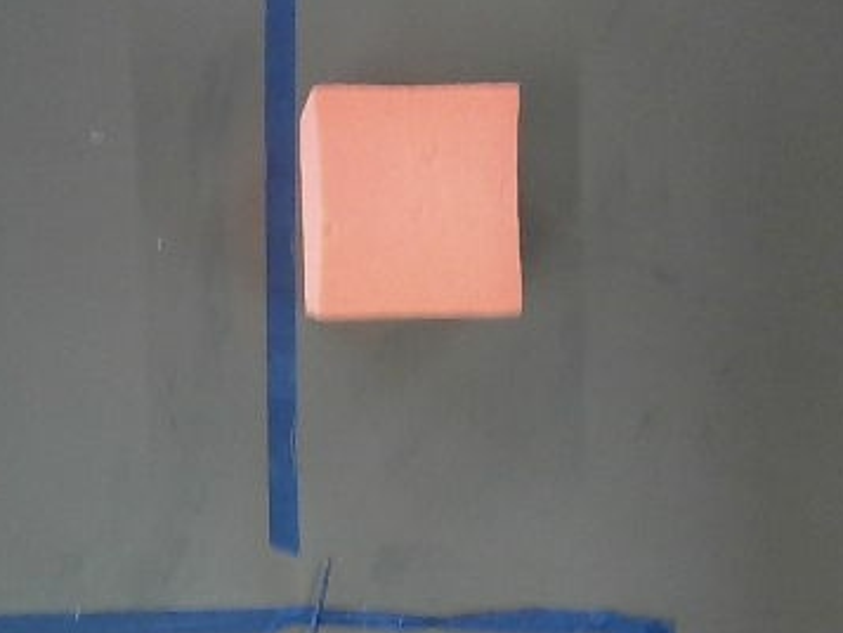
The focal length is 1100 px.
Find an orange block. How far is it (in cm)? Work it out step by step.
Pixel: (409, 168)
Edges: (409, 87), (412, 318)
Size in the image = sqrt((412 - 409)^2 + (318 - 87)^2) = 231 px
Actual size: about 6.3 cm
Distance = focal length * actual size / size in the image = 1100 * 6.3 / 231 = 30.0 cm
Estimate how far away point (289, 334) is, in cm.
36.3
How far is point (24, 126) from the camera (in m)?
0.35
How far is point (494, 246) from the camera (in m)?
0.30
